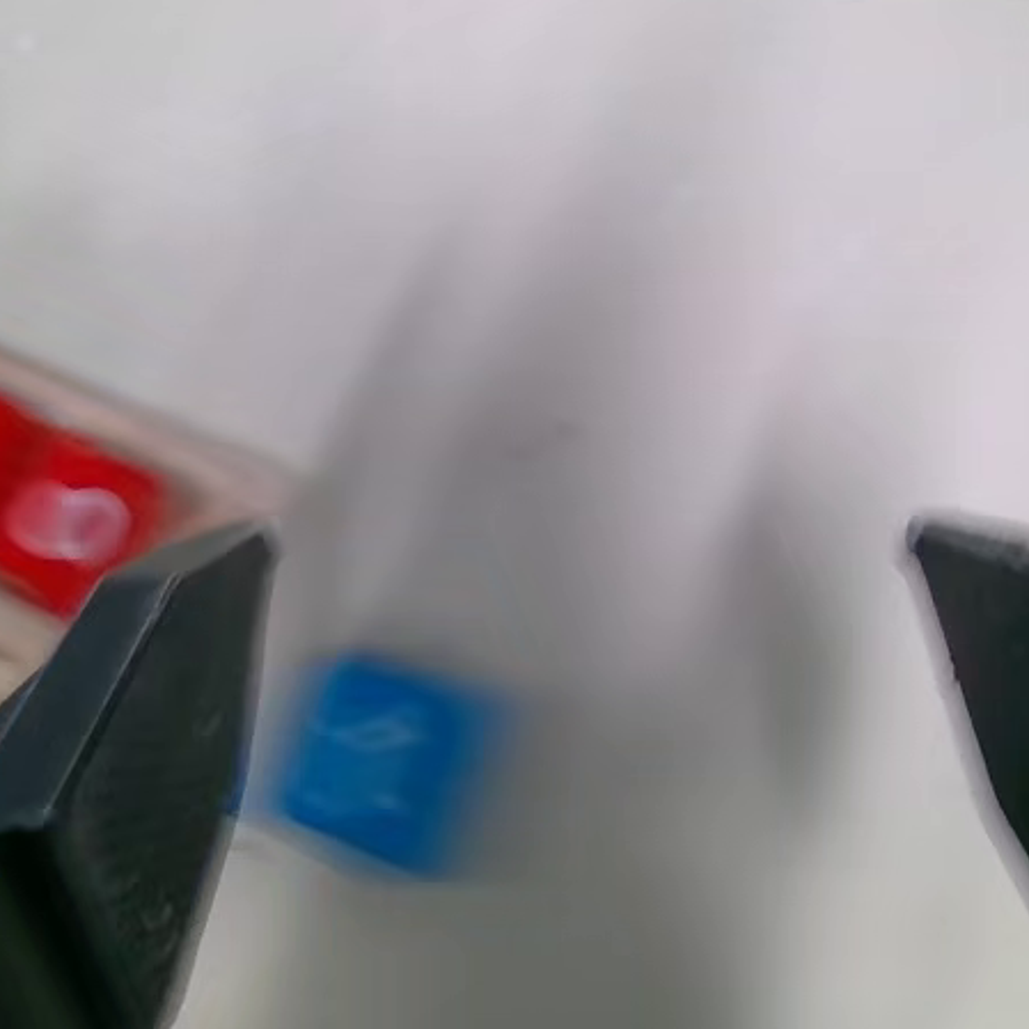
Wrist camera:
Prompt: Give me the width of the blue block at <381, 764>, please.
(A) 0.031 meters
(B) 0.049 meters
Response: A

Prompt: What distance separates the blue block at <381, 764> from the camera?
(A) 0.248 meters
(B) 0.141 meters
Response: B

